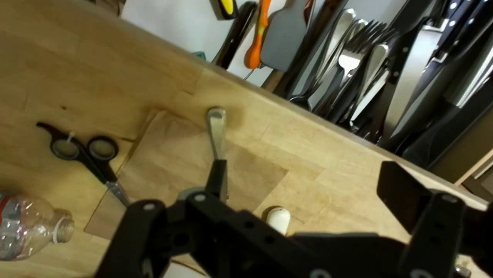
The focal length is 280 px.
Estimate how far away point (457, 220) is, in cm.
9.5
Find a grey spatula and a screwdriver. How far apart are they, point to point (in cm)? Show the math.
Grey spatula: pixel (286, 31), depth ≈ 42.3 cm
Screwdriver: pixel (254, 64), depth ≈ 44.5 cm
Gap in the image plane ≈ 6.4 cm
Depth gap = 44.5 - 42.3 = 2.2 cm
Straight-line distance = √(gap in the image plane² + depth gap²) = √(6.4² + 2.2²) = 6.8 cm
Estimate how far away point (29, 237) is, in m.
0.29
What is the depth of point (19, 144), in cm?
28.4
